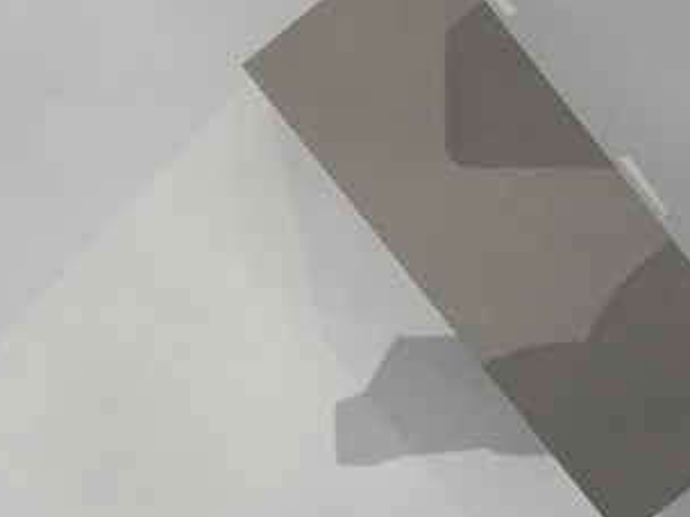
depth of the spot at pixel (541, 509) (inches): 8.1
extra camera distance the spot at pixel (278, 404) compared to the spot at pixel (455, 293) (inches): 1.7
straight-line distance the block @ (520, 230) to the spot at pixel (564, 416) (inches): 1.5
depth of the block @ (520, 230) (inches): 6.5
